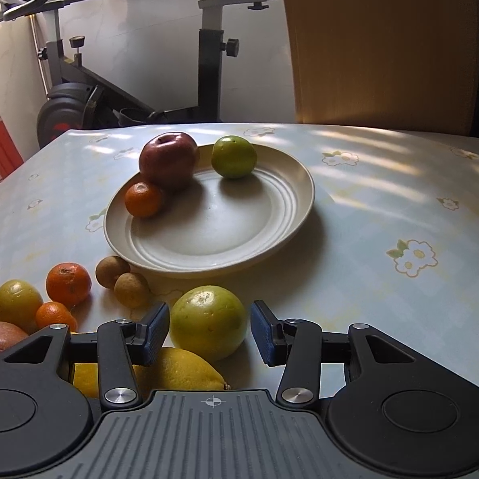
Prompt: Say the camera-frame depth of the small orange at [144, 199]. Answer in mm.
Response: roughly 283 millimeters

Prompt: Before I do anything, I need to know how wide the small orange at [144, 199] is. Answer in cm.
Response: roughly 3.9 centimeters

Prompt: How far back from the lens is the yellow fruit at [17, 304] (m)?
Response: roughly 0.201 meters

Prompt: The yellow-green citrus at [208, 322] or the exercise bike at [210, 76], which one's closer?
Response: the yellow-green citrus

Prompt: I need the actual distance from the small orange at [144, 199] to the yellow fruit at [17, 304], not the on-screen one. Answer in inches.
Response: roughly 6.0 inches

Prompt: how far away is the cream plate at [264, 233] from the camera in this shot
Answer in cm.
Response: roughly 25.1 centimeters

